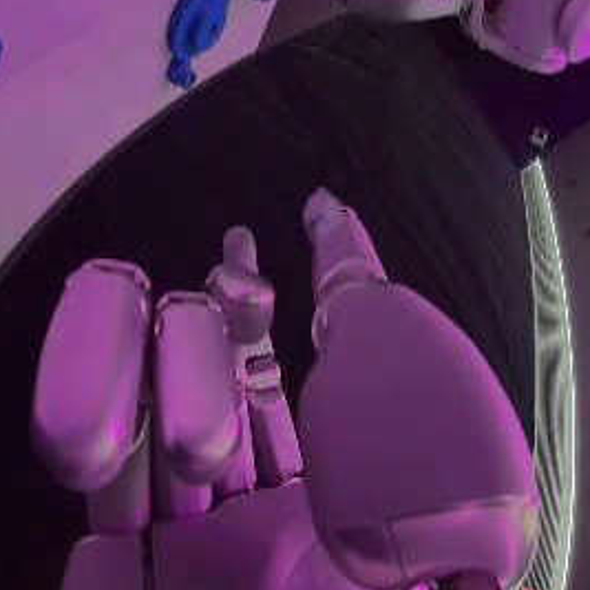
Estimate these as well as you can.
Between the point at (x=507, y=312) and the knob @ (x=182, y=71), the one that comes first in depth is the knob @ (x=182, y=71).
A straight line from the point at (x=272, y=82) to the knob @ (x=182, y=71) would be 0.8 m long.
From the lens, the point at (x=378, y=76) is about 1.2 m away.
The camera sees the point at (x=135, y=122) at a depth of 0.2 m.
For the point at (x=449, y=124) versus the point at (x=272, y=82), closer to the camera is the point at (x=272, y=82).
The point at (x=458, y=204) has a depth from the camera of 1.2 m.
The distance from the camera to the point at (x=471, y=241) is 1.2 m.
The distance separating the point at (x=507, y=312) and the point at (x=449, y=124) is roughly 0.9 m.
